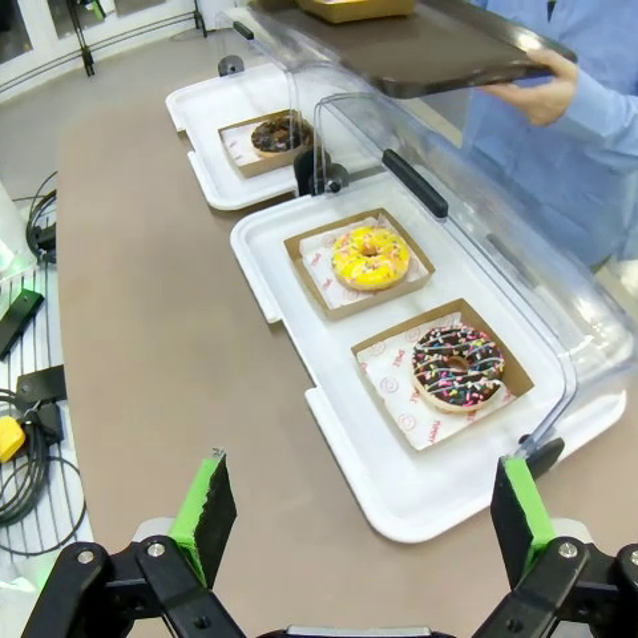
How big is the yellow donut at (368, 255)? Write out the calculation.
Physical size ≈ 9.0 cm
Opposite edges: (332, 259), (408, 259)
Size in the image = 408 − 332 = 76 px
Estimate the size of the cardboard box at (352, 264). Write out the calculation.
Physical size ≈ 14.3 cm
Opposite edges: (304, 282), (414, 242)
Size in the image = √((414 − 304)² + (282 − 242)²) = 117 px
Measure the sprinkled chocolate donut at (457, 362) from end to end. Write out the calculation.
Physical size ≈ 9.0 cm
Opposite edges: (412, 368), (503, 368)
Size in the image = 503 − 412 = 91 px
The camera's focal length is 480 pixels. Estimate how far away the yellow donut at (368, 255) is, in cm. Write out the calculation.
Distance = focal length × physical size ÷ size in the image = 480 × 9.0 ÷ 76 = 56.8 cm
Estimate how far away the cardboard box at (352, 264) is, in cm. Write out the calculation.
Distance = focal length × physical size ÷ size in the image = 480 × 14.3 ÷ 117 = 58.7 cm
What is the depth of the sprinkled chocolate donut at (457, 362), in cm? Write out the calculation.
Distance = focal length × physical size ÷ size in the image = 480 × 9.0 ÷ 91 = 47.5 cm
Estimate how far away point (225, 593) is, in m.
0.380
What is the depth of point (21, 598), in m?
0.415
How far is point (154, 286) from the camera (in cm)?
59.1
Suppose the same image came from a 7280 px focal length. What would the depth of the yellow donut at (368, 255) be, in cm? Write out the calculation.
Distance = focal length × physical size ÷ size in the image = 7280 × 9.0 ÷ 76 = 862.1 cm
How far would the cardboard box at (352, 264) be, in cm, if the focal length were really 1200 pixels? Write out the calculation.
Distance = focal length × physical size ÷ size in the image = 1200 × 14.3 ÷ 117 = 146.7 cm
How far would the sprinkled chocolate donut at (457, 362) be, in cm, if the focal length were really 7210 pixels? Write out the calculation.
Distance = focal length × physical size ÷ size in the image = 7210 × 9.0 ÷ 91 = 713.1 cm
